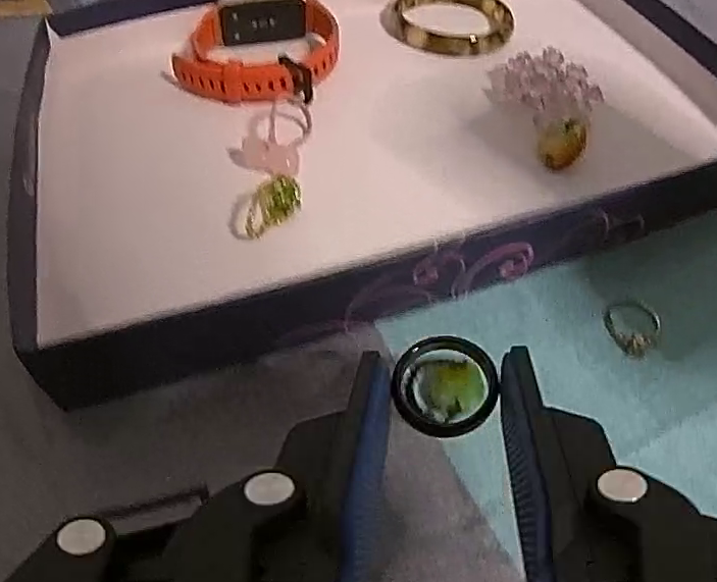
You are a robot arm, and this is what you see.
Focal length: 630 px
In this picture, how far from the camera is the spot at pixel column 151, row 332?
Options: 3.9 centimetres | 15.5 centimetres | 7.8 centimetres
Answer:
15.5 centimetres
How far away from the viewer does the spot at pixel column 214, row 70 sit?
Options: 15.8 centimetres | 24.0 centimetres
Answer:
24.0 centimetres
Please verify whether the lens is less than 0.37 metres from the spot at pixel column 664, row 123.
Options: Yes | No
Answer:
Yes
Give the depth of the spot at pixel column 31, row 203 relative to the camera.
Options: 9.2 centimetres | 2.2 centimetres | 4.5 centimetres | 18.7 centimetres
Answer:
18.7 centimetres
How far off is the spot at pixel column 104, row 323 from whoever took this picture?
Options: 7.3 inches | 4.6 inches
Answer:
7.3 inches
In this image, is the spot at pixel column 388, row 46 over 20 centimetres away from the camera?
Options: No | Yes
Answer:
Yes
